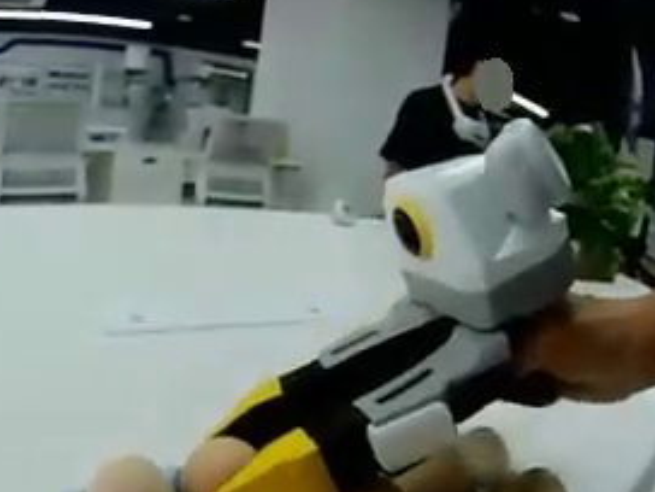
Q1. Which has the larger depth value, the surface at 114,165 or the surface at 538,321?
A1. the surface at 114,165

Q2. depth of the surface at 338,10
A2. 317.6 cm

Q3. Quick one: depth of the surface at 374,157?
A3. 333.6 cm

